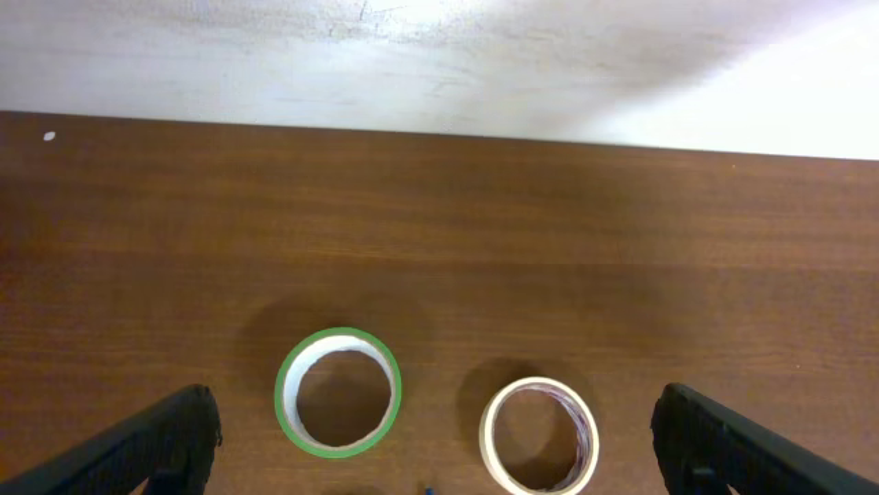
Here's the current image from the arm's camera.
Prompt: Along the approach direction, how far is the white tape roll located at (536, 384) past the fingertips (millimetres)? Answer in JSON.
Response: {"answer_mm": 205}

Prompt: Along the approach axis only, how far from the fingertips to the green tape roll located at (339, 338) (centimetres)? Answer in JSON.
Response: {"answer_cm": 20}

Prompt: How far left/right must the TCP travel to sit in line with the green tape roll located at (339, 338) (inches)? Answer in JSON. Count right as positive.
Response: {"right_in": -3}

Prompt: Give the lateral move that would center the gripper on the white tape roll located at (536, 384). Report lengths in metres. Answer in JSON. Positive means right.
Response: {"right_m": 0.08}

